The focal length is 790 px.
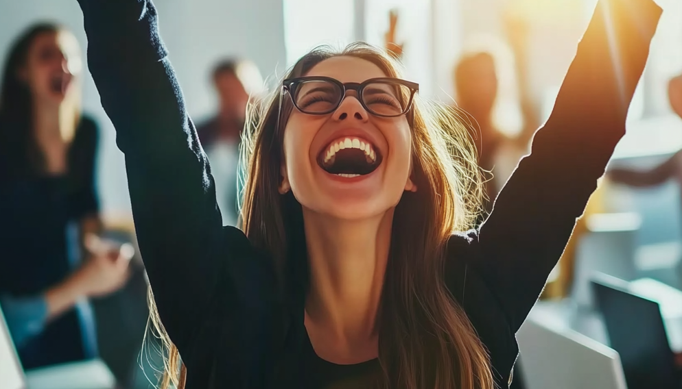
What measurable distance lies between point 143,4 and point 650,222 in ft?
17.9

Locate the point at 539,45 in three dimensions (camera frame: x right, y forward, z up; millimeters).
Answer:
(1471, 5775, 1106)

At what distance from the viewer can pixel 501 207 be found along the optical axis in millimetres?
1077

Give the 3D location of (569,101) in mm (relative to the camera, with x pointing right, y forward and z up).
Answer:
(308, 1052, 126)

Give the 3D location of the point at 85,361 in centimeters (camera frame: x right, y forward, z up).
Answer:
(-73, 227, -48)

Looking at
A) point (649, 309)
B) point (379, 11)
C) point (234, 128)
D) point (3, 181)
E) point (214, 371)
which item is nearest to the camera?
point (214, 371)

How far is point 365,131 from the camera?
3.30ft

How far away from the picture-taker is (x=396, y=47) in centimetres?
133

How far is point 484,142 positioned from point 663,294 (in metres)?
0.84

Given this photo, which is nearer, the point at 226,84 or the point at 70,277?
the point at 70,277

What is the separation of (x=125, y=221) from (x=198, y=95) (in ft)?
5.34

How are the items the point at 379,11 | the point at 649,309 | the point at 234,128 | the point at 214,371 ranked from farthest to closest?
1. the point at 379,11
2. the point at 234,128
3. the point at 649,309
4. the point at 214,371

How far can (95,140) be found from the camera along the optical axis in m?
2.83

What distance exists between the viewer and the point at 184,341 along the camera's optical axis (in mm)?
1006

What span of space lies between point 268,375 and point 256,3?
4.61m

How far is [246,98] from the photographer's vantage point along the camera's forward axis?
393cm

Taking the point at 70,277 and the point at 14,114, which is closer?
the point at 70,277

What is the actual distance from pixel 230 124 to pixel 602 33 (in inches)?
121

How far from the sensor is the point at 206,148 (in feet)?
13.0

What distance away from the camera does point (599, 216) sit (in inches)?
150

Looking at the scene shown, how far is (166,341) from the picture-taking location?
1.10 metres

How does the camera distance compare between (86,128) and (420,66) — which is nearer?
(86,128)

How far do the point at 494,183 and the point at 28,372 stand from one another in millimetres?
1609
